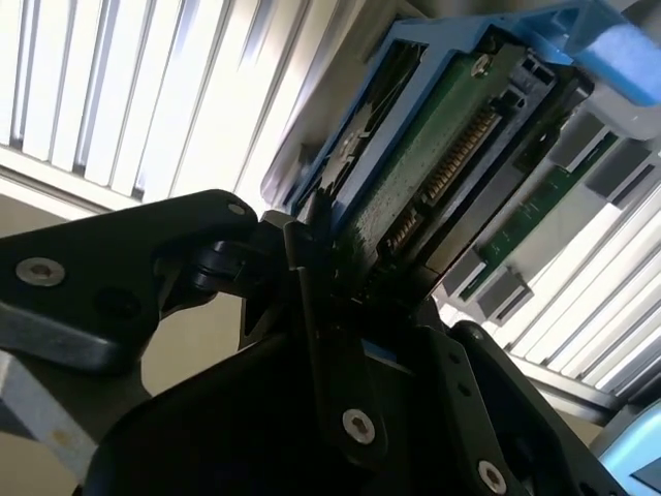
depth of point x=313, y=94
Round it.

In camera coordinates, point x=313, y=94 has a depth of 25 cm.

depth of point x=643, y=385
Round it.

In camera coordinates, point x=643, y=385 has a depth of 37 cm.

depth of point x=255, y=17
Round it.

In camera coordinates, point x=255, y=17 has a depth of 23 cm.

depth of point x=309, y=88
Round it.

In camera coordinates, point x=309, y=88 has a depth of 25 cm.

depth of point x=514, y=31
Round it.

In camera coordinates, point x=514, y=31 has a depth of 9 cm.

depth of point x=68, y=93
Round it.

In camera coordinates, point x=68, y=93 has a depth of 25 cm.

